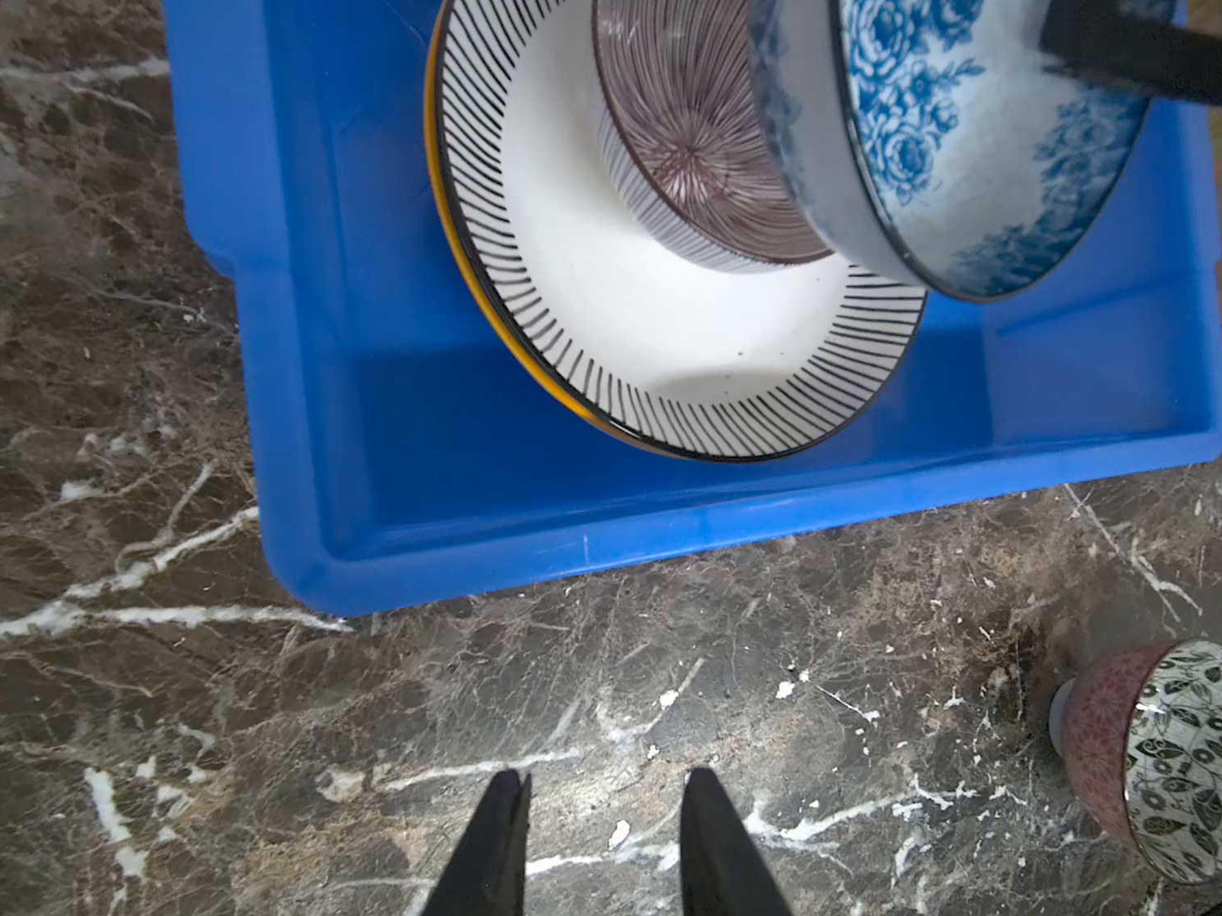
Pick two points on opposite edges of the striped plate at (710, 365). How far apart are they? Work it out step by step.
Physical size ~ 17.7 cm
Opposite edges: (428, 72), (838, 429)
Size in the image = sqrt((838 - 428)**2 + (429 - 72)**2) = 544 px
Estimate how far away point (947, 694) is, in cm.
30.9
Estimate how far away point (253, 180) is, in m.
0.123
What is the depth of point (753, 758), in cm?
26.9
